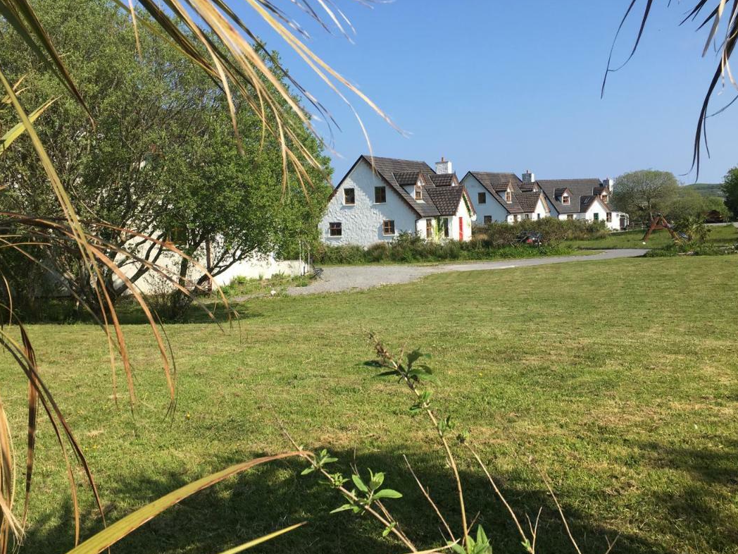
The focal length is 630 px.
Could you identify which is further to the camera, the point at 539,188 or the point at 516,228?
the point at 539,188

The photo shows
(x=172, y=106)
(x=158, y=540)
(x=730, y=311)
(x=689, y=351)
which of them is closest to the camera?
(x=158, y=540)

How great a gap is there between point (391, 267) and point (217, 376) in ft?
84.9

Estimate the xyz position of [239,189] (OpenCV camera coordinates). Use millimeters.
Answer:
(-3070, -2074, 14730)

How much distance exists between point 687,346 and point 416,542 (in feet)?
23.4

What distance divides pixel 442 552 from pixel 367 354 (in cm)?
813

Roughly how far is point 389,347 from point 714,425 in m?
4.92

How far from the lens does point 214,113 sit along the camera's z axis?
15.4 m

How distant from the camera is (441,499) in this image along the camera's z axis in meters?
4.44

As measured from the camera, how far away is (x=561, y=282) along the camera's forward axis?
68.7ft

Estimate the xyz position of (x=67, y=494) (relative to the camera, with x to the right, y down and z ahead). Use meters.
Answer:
(-2.31, 1.66, 4.81)

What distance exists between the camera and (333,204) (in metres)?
42.7

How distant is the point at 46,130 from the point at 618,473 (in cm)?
1278

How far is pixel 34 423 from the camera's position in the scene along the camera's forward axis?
4.17 feet

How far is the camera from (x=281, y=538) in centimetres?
399

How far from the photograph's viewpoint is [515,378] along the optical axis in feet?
25.7

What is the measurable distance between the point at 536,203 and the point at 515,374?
2242 inches

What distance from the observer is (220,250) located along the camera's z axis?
685 inches

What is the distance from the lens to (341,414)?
643 cm

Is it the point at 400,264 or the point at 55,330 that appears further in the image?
the point at 400,264

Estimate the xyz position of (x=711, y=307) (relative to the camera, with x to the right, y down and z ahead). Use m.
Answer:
(7.35, 0.65, 13.50)

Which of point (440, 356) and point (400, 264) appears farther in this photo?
point (400, 264)

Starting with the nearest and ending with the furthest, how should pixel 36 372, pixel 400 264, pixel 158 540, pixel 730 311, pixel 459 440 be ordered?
pixel 36 372 → pixel 459 440 → pixel 158 540 → pixel 730 311 → pixel 400 264
